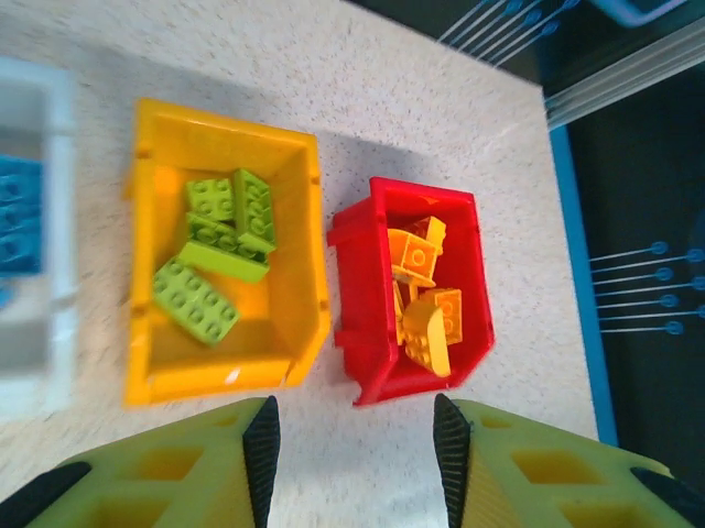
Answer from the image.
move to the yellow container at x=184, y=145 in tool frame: left: 11.7 cm, up: 1.3 cm, forward: 22.0 cm
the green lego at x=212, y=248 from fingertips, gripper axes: left: 10.0 cm, down: 4.9 cm, forward: 19.3 cm
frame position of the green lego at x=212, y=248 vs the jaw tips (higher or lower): higher
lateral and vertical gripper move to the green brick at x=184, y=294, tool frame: left: 11.9 cm, down: 7.8 cm
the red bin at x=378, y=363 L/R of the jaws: right
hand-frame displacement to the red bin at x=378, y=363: right: 1.5 cm, down: 14.1 cm, forward: 18.6 cm
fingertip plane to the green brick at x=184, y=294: 18.0 cm
